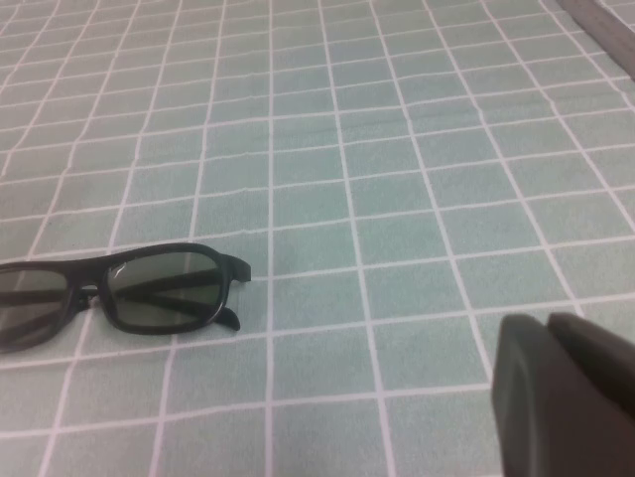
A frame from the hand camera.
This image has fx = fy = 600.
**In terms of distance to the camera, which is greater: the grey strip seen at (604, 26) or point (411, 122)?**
As for the grey strip seen at (604, 26) and point (411, 122), the farther away is the grey strip seen at (604, 26).

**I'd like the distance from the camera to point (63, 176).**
The distance between the lens and point (63, 176) is 0.428 metres.

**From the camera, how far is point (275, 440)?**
Point (275, 440) lies at roughly 0.248 metres from the camera.

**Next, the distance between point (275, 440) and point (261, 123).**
Between point (275, 440) and point (261, 123), the distance is 0.267 metres.

